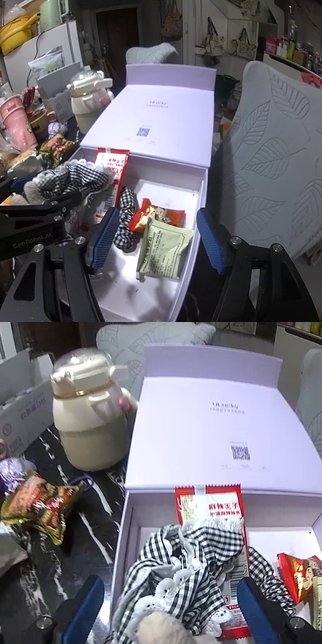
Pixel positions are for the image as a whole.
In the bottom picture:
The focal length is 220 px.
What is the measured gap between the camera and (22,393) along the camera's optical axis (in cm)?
37.2

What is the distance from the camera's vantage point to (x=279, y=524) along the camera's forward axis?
0.216 m

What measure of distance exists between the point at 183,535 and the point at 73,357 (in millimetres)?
239

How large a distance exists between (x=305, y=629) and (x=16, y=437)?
0.457 metres

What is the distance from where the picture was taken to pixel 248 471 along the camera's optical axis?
0.199m

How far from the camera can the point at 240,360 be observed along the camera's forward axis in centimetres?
29.5

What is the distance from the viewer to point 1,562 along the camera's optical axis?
6.92 inches

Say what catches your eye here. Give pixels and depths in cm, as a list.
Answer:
- cream kettle-shaped bottle (87, 421): 23.9 cm
- long red-and-white packet (210, 511): 18.1 cm
- white open box (122, 535): 16.1 cm
- cardboard box (1, 396): 34.3 cm
- black-and-white checked dress (183, 568): 9.9 cm

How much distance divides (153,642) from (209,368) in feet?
1.155

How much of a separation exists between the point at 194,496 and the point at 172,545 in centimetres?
7.8

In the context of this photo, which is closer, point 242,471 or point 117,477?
point 242,471

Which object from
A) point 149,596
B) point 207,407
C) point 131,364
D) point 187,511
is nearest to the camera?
point 149,596

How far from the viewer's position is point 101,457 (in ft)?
0.920

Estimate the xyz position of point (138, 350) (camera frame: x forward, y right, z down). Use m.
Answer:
(0.479, -0.057, -0.337)

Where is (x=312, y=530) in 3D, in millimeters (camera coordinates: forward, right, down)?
(215, 184, 50)

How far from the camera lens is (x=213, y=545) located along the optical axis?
129 mm

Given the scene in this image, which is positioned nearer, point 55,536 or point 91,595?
point 91,595

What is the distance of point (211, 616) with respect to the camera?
0.314 ft
